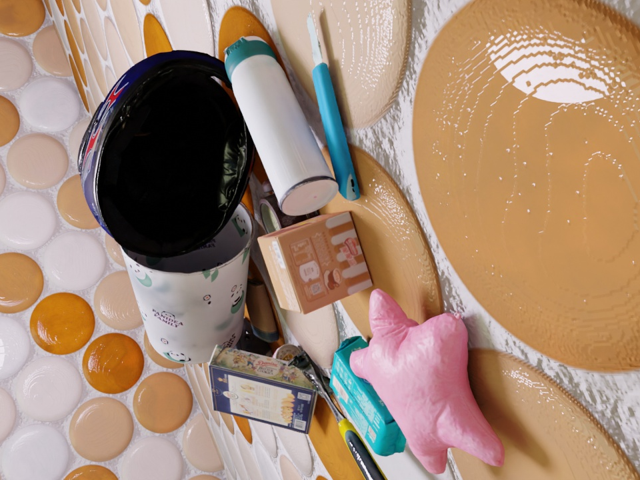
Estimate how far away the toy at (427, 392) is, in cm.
58.7
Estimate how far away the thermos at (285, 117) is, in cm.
69.8
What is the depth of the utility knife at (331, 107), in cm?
63.3
